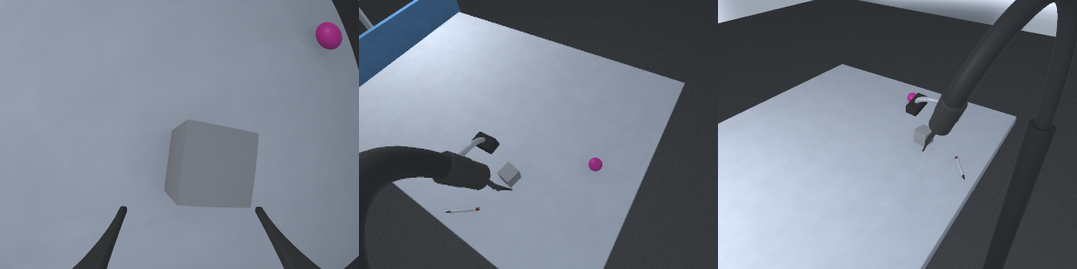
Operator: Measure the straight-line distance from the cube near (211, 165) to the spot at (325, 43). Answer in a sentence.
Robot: Measured point to point, the cube near (211, 165) and the spot at (325, 43) are 23.7 cm apart.
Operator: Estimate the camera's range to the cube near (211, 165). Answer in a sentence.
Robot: The cube near (211, 165) has a depth from the camera of 10.1 cm.
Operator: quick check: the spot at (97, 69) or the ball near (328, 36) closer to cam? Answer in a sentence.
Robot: Looking at the spot at (97, 69) and the ball near (328, 36), the camera sits closer to the spot at (97, 69).
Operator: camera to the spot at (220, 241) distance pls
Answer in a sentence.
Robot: Judging by eye, the spot at (220, 241) is 14.3 cm from the camera.
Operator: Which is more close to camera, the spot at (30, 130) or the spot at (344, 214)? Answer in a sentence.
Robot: Weighing the spot at (30, 130) against the spot at (344, 214) for camera distance, the nearer is the spot at (30, 130).
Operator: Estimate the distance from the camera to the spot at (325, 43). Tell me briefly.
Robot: The depth at the spot at (325, 43) is 18.6 cm.
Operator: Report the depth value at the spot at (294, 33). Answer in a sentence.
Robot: The photo places the spot at (294, 33) at a depth of 19.2 cm.
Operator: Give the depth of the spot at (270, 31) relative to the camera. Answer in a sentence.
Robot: The estimated depth of the spot at (270, 31) from the camera is 18.2 cm.
